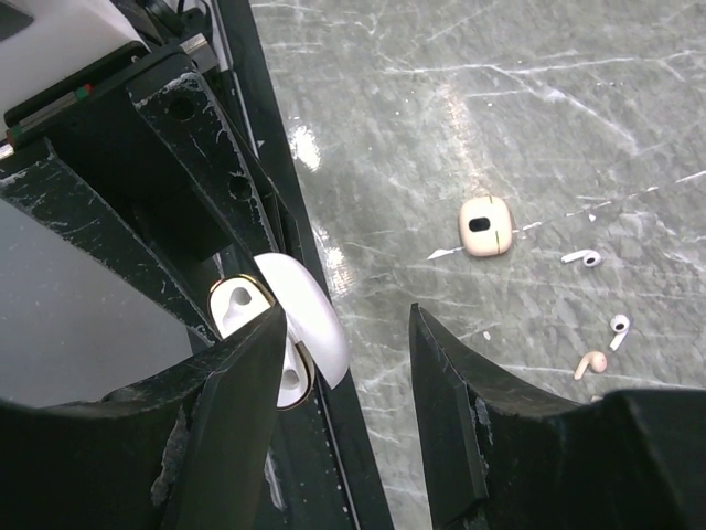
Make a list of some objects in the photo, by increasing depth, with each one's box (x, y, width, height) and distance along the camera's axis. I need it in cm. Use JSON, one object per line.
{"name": "beige wireless earbud", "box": [574, 351, 34, 29], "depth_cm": 36.7}
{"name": "white wireless earbud", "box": [609, 315, 22, 36], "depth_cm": 37.2}
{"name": "white wireless earbud", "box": [561, 250, 41, 18], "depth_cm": 38.1}
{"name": "beige earbud case", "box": [459, 195, 54, 62], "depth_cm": 38.5}

